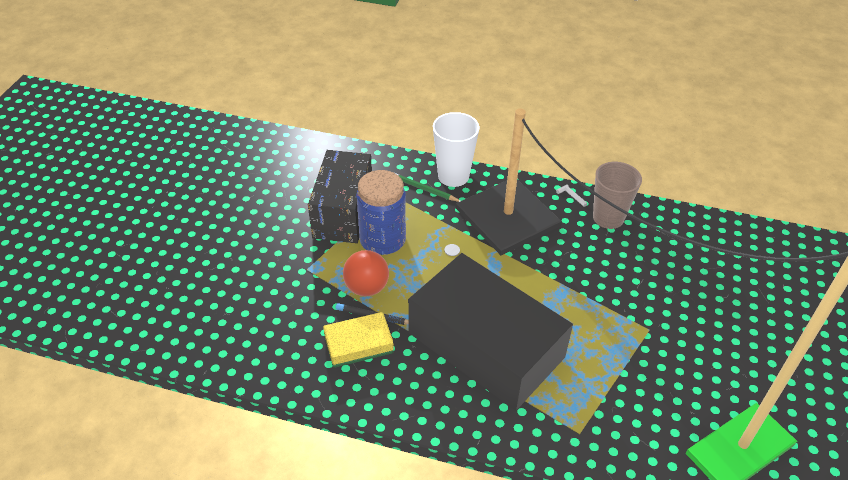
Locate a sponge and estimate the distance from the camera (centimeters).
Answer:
[358,339], 109.4 centimeters

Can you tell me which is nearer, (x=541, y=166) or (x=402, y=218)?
(x=402, y=218)

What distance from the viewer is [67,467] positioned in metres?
1.687

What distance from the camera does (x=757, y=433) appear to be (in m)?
1.015

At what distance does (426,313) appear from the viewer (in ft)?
3.498

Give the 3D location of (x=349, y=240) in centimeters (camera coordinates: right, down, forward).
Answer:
(-11.5, 0.1, 124.7)

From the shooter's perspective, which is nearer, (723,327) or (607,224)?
(723,327)

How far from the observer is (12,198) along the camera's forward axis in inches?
51.70

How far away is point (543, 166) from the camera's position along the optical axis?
7.712ft

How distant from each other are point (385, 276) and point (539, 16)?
6.603 ft

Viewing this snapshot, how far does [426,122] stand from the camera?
2.485 meters

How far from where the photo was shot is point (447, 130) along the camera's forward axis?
1.325 metres

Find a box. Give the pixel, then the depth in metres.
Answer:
(489, 329), 1.043 metres

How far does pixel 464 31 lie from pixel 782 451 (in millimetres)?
2110

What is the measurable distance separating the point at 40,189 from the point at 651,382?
1009 millimetres

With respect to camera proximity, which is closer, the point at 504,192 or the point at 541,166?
the point at 504,192

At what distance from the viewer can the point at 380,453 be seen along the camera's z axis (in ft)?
5.631

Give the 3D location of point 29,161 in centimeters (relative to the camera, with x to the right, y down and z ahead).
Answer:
(-67.4, -13.4, 137.6)

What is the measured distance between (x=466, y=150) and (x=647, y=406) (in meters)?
0.480
